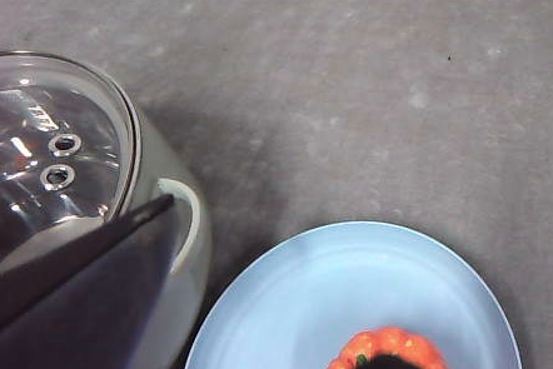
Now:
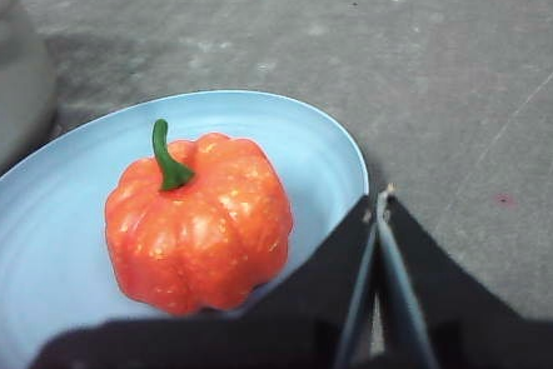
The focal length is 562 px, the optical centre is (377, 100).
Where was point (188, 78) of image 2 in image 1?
[310, 169]
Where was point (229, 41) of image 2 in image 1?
[337, 116]
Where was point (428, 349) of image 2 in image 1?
on the gripper
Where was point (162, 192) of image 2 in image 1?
out of view
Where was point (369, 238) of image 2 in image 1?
on the gripper
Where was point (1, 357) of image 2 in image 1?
out of view
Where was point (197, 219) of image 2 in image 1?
out of view
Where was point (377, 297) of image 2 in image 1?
on the gripper
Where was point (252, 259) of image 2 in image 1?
out of view
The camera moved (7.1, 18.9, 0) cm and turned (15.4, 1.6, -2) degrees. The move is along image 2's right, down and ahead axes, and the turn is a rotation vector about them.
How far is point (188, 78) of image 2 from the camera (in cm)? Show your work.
Same point in image 1: (310, 169)
Lens distortion: small
Corrected for the turn = (310, 169) rotated by (-15.4, -1.6, 2) degrees = (283, 329)
Shift in y = 329 - 78 = 251 px
Pixels from centre = 329 - 100 = 229 px
Depth = (focal length * move down - pixels from centre * move ahead) / shift = (562 * 18.9 - 229 * 0) / 251 = (10621.8 - 0) / 251 = 10621.8 / 251 = 42.3 cm
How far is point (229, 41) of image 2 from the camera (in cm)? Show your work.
Same point in image 1: (337, 116)
Lens distortion: small
Corrected for the turn = (337, 116) rotated by (-15.4, -1.6, 2) degrees = (316, 271)
Shift in y = 271 - 41 = 230 px
Pixels from centre = 271 - 100 = 171 px
Depth = (focal length * move down - pixels from centre * move ahead) / shift = (562 * 18.9 - 171 * 0) / 230 = (10621.8 - 0) / 230 = 10621.8 / 230 = 46.2 cm
